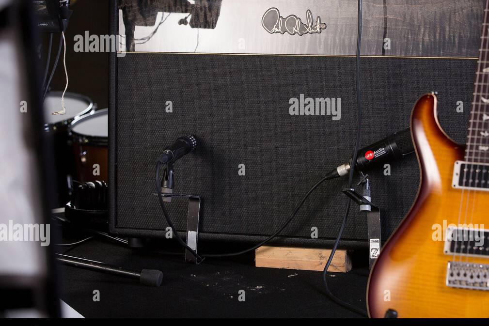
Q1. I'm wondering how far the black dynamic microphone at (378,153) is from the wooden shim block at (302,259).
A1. roughly 27 cm

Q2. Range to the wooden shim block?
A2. Maybe 177 cm.

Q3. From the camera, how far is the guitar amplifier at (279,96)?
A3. Somewhere near 174 cm.

